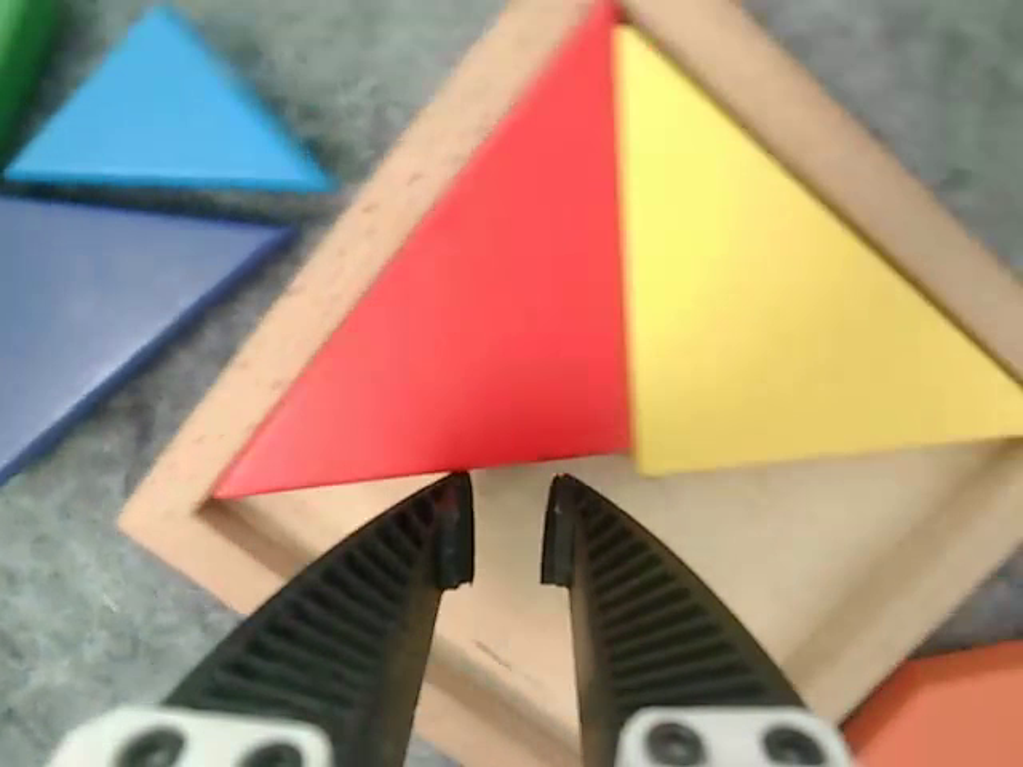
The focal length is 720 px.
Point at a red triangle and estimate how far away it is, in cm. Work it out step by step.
Position in the image: (477, 358)
Opposite edges: (406, 243), (627, 417)
Size in the image = √((627 − 406)² + (417 − 243)²) = 281 px
True size ≈ 4.3 cm
Depth = focal length × true size ÷ size in the image = 720 × 4.3 ÷ 281 = 11.0 cm
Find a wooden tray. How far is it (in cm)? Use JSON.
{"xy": [839, 558], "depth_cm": 12.8}
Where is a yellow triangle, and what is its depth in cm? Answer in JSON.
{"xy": [784, 344], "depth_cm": 11.1}
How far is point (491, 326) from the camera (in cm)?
11.0
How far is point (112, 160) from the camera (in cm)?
10.5
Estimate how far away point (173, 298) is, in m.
0.11
